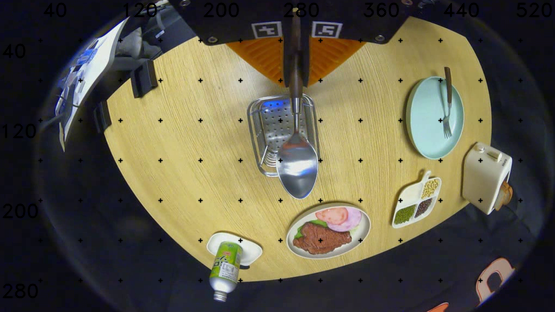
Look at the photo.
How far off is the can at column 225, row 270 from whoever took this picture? 0.311 m
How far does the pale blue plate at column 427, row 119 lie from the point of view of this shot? 0.279 m
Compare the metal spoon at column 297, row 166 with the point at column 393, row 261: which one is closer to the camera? the metal spoon at column 297, row 166
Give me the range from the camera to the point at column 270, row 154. 0.303 m
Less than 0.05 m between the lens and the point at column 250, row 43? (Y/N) N
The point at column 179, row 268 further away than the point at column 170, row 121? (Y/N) Y
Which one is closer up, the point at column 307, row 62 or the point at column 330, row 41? the point at column 330, row 41
